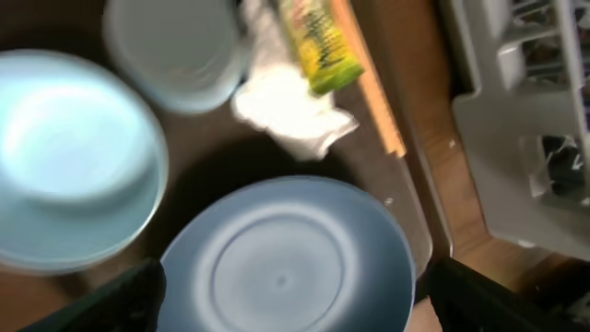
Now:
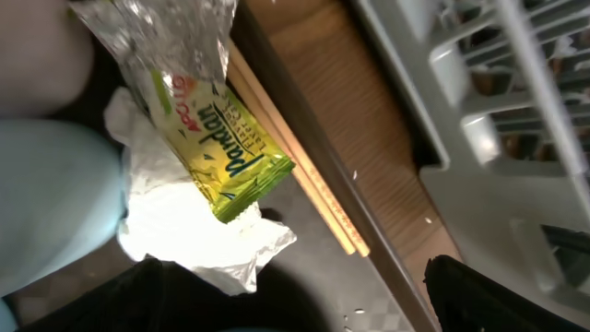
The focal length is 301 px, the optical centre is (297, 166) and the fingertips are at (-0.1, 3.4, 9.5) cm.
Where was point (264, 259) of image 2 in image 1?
[330, 139]
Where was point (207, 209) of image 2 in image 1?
[303, 87]
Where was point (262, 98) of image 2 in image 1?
[349, 17]
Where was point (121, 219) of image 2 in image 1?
[239, 85]
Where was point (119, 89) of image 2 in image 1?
out of view
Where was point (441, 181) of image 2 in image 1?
[470, 108]
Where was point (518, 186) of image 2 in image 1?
[531, 104]
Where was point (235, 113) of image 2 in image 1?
[326, 24]
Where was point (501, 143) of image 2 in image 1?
[525, 72]
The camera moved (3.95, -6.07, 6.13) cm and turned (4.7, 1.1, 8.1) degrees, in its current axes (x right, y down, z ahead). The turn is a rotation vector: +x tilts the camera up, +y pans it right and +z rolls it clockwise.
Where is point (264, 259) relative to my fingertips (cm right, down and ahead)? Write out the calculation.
In image 1: (330, 139)
Lens distortion: small
Without the rotation = (330, 139) rotated by (-4.7, -1.1, -8.1) degrees = (322, 160)
Shift in y = 160 - 259 = -99 px
Pixels from centre = 160 - 166 = -6 px
Depth = (focal length * move down - pixels from centre * move ahead) / shift = (301 * (-6.07) - (-6) * 6.13) / (-99) = (-1827.07 - (-36.78)) / (-99) = -1790.29 / (-99) = 18.1 cm
Right of the camera = (x - centre x) * depth / focal length = (264 - 297) * 18.1 / 301 = -2.0 cm
Down from the camera = (y - centre y) * depth / focal length = (259 - 166) * 18.1 / 301 = 5.6 cm
From the fingertips = (right, down, depth) - fingertips = (-2.0, 5.6, 18.1) - (-0.1, 3.4, 9.5) = (-1.9, 2.2, 8.6) cm
Would closing now pinch that exact spot? no
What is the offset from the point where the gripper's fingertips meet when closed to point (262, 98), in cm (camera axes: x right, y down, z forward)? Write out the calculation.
In image 1: (349, 17)
Lens distortion: small
Without the rotation = (349, 17) rotated by (-4.7, -1.1, -8.1) degrees = (322, 42)
Shift in x = 322 - 262 = 60 px
Pixels from centre = 322 - 297 = 25 px
Depth = (focal length * move right - pixels from centre * move ahead) / shift = (301 * 3.95 - 25 * 6.13) / 60 = (1188.95 - 153.25) / 60 = 1035.7 / 60 = 17.3 cm
Right of the camera = (x - centre x) * depth / focal length = (262 - 297) * 17.3 / 301 = -2.0 cm
Down from the camera = (y - centre y) * depth / focal length = (98 - 166) * 17.3 / 301 = -3.9 cm
From the fingertips = (right, down, depth) - fingertips = (-2.0, -3.9, 17.3) - (-0.1, 3.4, 9.5) = (-1.9, -7.3, 7.8) cm
Would closing now pinch that exact spot? no
